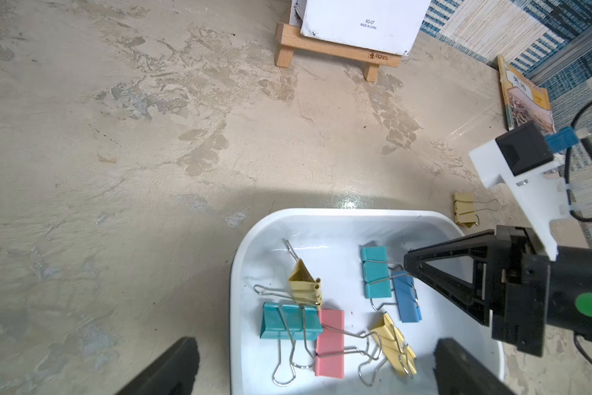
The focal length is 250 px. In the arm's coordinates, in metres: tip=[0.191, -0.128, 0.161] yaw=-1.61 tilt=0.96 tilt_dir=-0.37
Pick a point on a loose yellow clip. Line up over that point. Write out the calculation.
Loose yellow clip: pixel (463, 208)
Spot straight below the gripper: (251, 337)
Error right in the picture ≈ 0.313 m
Error up in the picture ≈ 0.164 m
Picture right, in the arm's axes = (cos(yaw), sin(yaw)) = (cos(-1.61), sin(-1.61)) = (-0.039, -0.999)
Picture up, in the arm's axes = (-sin(yaw), cos(yaw)) = (0.999, -0.039)
Move = error right × picture right + error up × picture up = 0.313 × (-0.039, -0.999) + 0.164 × (0.999, -0.039) = (0.152, -0.319) m
Goal = tip + move = (0.191, -0.128) + (0.152, -0.319) = (0.343, -0.447) m
Length of the move = √(0.152² + (-0.319)²) = 0.353 m
Already lined up (within 0.02 m)? 0.353 ≥ 0.02, so no
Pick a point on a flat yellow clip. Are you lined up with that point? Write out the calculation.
Flat yellow clip: pixel (395, 345)
Spot straight below the gripper: (251, 337)
Error right in the picture ≈ 0.134 m
Error up in the picture ≈ -0.009 m
Picture right, in the arm's axes = (cos(yaw), sin(yaw)) = (cos(-1.61), sin(-1.61)) = (-0.039, -0.999)
Picture up, in the arm's axes = (-sin(yaw), cos(yaw)) = (0.999, -0.039)
Move = error right × picture right + error up × picture up = 0.134 × (-0.039, -0.999) + (-0.009) × (0.999, -0.039) = (-0.014, -0.134) m
Goal = tip + move = (0.191, -0.128) + (-0.014, -0.134) = (0.177, -0.262) m
Length of the move = √((-0.014)² + (-0.134)²) = 0.135 m
Lined up (within 0.02 m)? 0.135 ≥ 0.02, so no
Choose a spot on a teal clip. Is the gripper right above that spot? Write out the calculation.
Teal clip: pixel (375, 271)
Spot straight below the gripper: (251, 337)
Error right in the picture ≈ 0.124 m
Error up in the picture ≈ 0.057 m
Picture right, in the arm's axes = (cos(yaw), sin(yaw)) = (cos(-1.61), sin(-1.61)) = (-0.039, -0.999)
Picture up, in the arm's axes = (-sin(yaw), cos(yaw)) = (0.999, -0.039)
Move = error right × picture right + error up × picture up = 0.124 × (-0.039, -0.999) + 0.057 × (0.999, -0.039) = (0.052, -0.126) m
Goal = tip + move = (0.191, -0.128) + (0.052, -0.126) = (0.243, -0.254) m
Length of the move = √(0.052² + (-0.126)²) = 0.136 m
Lined up (within 0.02 m)? 0.136 ≥ 0.02, so no
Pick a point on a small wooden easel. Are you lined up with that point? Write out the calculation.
Small wooden easel: pixel (333, 50)
Spot straight below the gripper: (251, 337)
Error right in the picture ≈ 0.065 m
Error up in the picture ≈ 0.314 m
Picture right, in the arm's axes = (cos(yaw), sin(yaw)) = (cos(-1.61), sin(-1.61)) = (-0.039, -0.999)
Picture up, in the arm's axes = (-sin(yaw), cos(yaw)) = (0.999, -0.039)
Move = error right × picture right + error up × picture up = 0.065 × (-0.039, -0.999) + 0.314 × (0.999, -0.039) = (0.311, -0.077) m
Goal = tip + move = (0.191, -0.128) + (0.311, -0.077) = (0.502, -0.205) m
Length of the move = √(0.311² + (-0.077)²) = 0.320 m
Lined up (within 0.02 m)? 0.320 ≥ 0.02, so no
